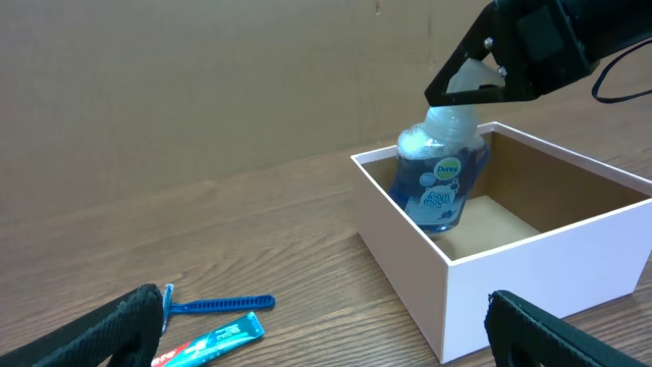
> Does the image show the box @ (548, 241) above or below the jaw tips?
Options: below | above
above
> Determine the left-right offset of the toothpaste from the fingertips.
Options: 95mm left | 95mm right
95mm left
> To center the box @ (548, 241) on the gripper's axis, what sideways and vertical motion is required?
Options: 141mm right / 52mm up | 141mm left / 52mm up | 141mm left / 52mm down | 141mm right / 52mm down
141mm right / 52mm down
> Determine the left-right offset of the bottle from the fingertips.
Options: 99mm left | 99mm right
99mm right
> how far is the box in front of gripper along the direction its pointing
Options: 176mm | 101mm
101mm
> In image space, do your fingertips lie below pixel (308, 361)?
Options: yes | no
no
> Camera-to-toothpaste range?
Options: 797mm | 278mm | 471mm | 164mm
278mm
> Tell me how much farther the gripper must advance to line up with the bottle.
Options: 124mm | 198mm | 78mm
198mm
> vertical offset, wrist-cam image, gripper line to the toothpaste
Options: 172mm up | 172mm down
172mm down
